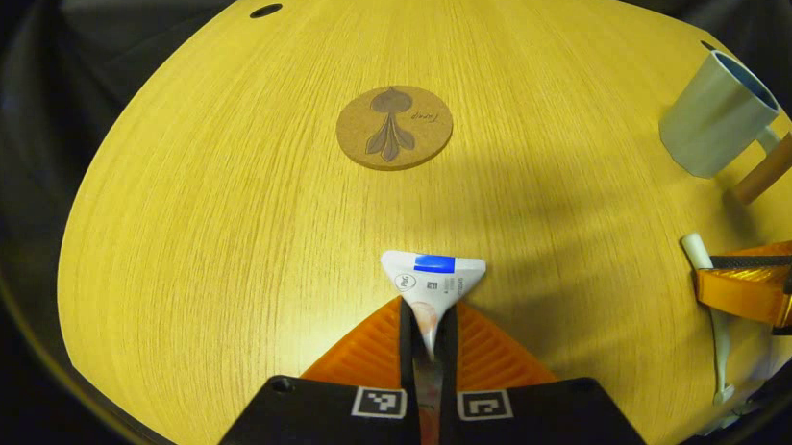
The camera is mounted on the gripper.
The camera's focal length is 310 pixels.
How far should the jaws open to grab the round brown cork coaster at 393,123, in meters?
0.084 meters
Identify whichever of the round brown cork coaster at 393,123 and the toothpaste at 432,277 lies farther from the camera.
the round brown cork coaster
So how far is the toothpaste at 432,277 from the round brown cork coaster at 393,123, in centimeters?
13.0 centimeters
